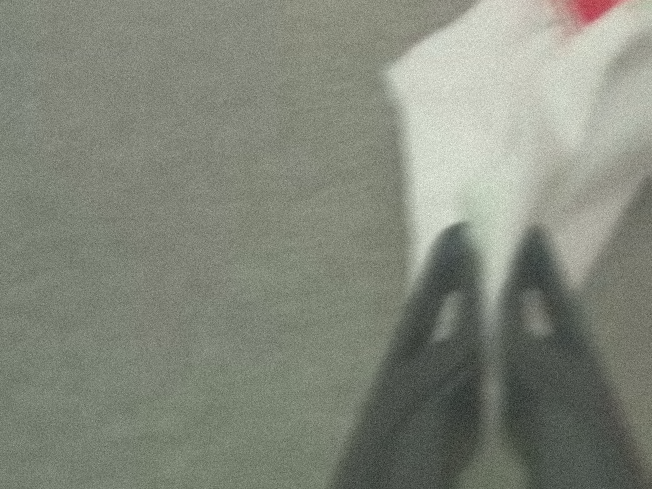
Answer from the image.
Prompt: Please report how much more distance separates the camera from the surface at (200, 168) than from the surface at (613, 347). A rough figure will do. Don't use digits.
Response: two inches

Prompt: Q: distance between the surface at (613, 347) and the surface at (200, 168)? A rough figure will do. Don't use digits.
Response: five inches

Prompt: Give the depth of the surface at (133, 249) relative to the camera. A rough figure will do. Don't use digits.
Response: eight inches

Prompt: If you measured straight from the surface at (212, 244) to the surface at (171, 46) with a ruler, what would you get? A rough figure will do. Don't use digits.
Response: three inches

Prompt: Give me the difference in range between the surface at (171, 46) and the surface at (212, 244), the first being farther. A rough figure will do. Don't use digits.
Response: two inches

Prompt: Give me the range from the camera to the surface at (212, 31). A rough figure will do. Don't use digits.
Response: ten inches

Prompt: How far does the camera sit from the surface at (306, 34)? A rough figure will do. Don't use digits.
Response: ten inches

